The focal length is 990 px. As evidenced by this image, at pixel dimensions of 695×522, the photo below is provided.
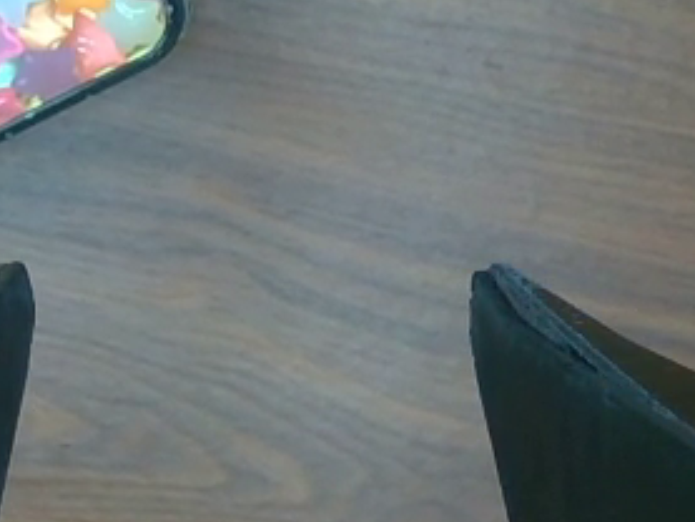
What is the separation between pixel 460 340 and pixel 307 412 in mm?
58

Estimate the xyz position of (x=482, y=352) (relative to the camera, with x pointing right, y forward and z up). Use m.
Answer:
(0.019, 0.148, -0.013)

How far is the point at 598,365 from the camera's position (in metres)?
0.105

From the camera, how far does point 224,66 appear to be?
0.307 m

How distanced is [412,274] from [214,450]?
0.092 m

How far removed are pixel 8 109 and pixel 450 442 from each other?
0.609 feet

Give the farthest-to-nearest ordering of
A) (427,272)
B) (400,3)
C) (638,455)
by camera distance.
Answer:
(427,272)
(400,3)
(638,455)

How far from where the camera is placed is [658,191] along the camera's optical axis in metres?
0.332

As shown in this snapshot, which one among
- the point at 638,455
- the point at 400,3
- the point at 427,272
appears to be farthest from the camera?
the point at 427,272

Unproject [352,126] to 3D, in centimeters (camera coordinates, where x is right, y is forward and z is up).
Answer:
(0.1, 31.6, 4.3)

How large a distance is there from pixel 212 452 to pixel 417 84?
0.144 metres

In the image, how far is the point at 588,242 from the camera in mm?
335

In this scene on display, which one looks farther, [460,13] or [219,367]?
[219,367]

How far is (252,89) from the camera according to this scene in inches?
12.20

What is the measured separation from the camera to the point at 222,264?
0.326 meters

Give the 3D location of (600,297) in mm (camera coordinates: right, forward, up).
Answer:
(84, 341, -11)

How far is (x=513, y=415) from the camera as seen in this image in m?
0.132

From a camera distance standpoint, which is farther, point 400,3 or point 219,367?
point 219,367

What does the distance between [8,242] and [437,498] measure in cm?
17.2

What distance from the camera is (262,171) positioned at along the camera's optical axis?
0.318 m

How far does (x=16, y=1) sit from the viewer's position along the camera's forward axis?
0.283 meters

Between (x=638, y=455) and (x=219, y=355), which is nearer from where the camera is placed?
(x=638, y=455)

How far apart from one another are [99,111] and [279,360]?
0.103m
